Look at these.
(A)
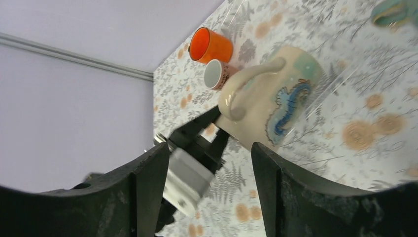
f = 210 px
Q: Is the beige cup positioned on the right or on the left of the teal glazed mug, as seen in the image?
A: Left.
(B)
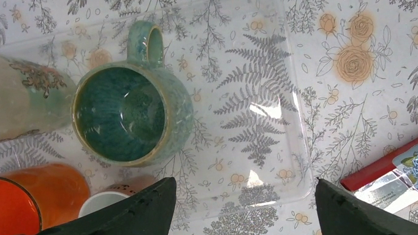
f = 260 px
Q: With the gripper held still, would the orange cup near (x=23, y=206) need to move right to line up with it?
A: Yep.
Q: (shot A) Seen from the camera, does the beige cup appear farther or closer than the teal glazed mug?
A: Farther.
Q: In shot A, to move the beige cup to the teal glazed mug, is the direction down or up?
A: Up.
